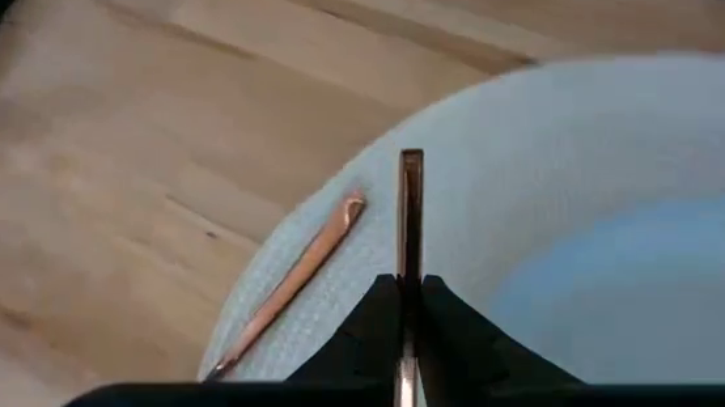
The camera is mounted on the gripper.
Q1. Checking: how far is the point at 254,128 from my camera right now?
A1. Roughly 8.5 in

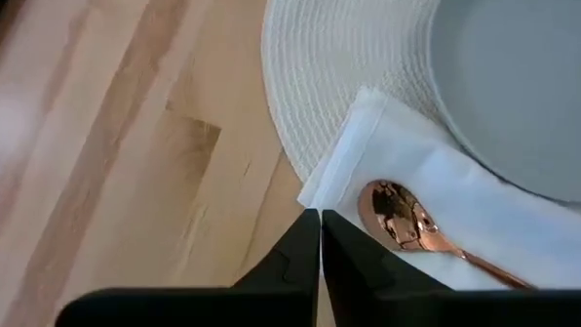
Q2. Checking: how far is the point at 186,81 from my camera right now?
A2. Roughly 9.4 in

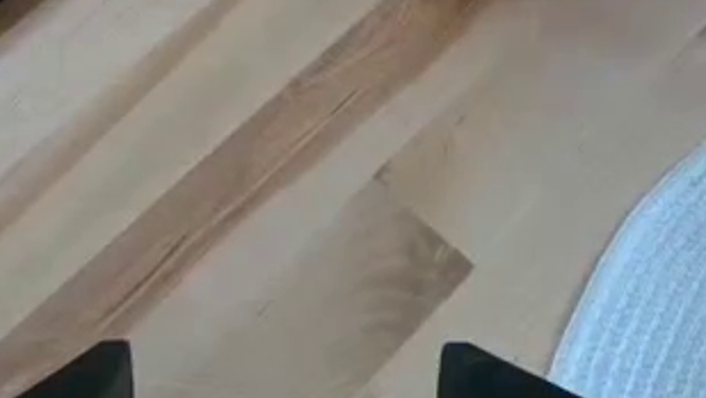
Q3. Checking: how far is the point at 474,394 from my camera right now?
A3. Roughly 3.8 in

